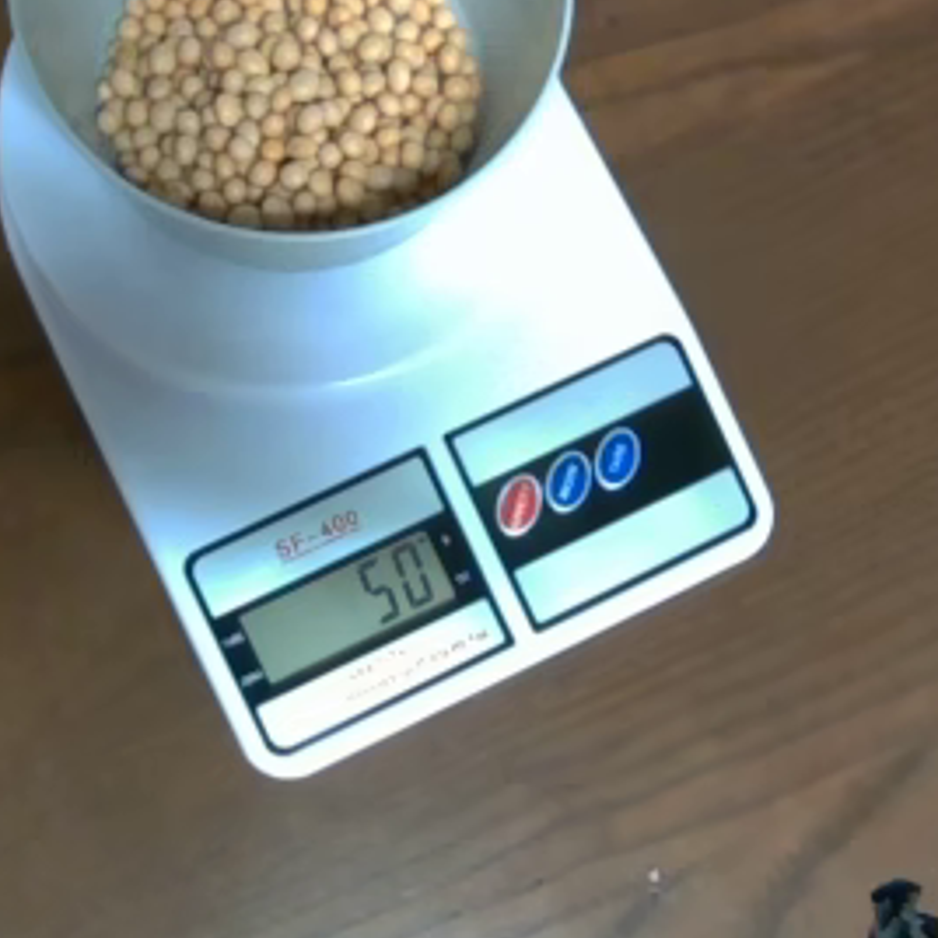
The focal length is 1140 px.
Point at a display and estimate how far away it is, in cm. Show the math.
Location: (383, 593)
Opposite edges: (252, 649), (438, 567)
Apparent size = sqrt((438 - 252)^2 + (649 - 567)^2) = 203 px
True size: about 5.1 cm
Distance from the camera = focal length * true size / apparent size = 1140 * 5.1 / 203 = 28.6 cm
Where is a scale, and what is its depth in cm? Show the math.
Location: (425, 446)
Opposite edges: (99, 441), (618, 197)
Apparent size = sqrt((618 - 99)^2 + (441 - 197)^2) = 573 px
True size: about 15.0 cm
Distance from the camera = focal length * true size / apparent size = 1140 * 15.0 / 573 = 29.8 cm
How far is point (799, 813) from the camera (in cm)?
30.0
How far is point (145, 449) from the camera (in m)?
0.28
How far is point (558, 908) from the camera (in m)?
0.29
